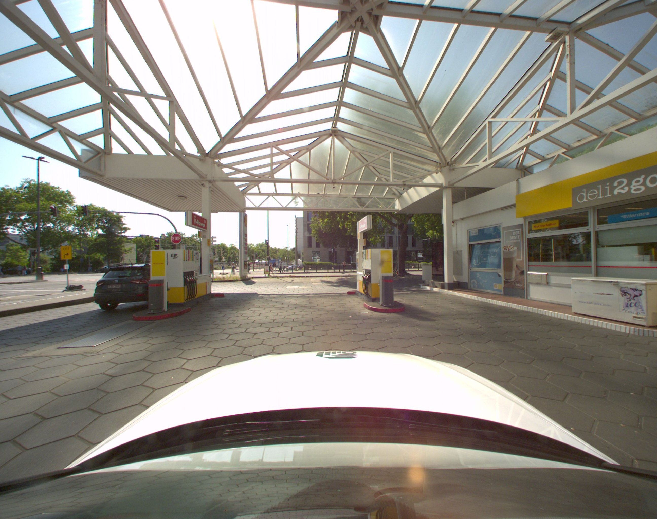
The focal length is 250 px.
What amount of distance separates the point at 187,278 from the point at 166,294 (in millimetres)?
1012

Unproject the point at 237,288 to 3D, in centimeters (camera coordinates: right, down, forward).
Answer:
(-560, 176, 1442)

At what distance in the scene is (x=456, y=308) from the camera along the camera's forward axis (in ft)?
24.8

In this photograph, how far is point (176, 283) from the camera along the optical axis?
7812 mm

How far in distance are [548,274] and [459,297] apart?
294 centimetres

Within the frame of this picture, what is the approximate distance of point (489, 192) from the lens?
32.8 feet

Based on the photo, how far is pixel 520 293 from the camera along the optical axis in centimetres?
879

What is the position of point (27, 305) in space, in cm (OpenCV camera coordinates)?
(-1255, 191, 1010)

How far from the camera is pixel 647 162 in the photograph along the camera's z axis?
5335mm

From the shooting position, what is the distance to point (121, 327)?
19.2 ft

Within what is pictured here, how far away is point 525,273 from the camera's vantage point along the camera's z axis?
861cm

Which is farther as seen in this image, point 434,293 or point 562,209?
point 434,293

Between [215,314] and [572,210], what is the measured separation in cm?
1079

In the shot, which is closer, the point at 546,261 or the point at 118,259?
the point at 546,261

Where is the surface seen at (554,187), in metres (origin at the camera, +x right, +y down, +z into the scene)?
(6.57, -2.05, 7.29)

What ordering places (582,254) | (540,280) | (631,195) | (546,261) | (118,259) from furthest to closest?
(118,259), (546,261), (540,280), (582,254), (631,195)

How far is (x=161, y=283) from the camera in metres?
6.87

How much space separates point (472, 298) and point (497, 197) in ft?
13.2

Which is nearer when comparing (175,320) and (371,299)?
(175,320)

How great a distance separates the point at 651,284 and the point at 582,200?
2.54m

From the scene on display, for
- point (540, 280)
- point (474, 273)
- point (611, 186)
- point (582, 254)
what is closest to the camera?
point (611, 186)

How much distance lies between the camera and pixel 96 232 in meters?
62.7

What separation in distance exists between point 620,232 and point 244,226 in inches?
882
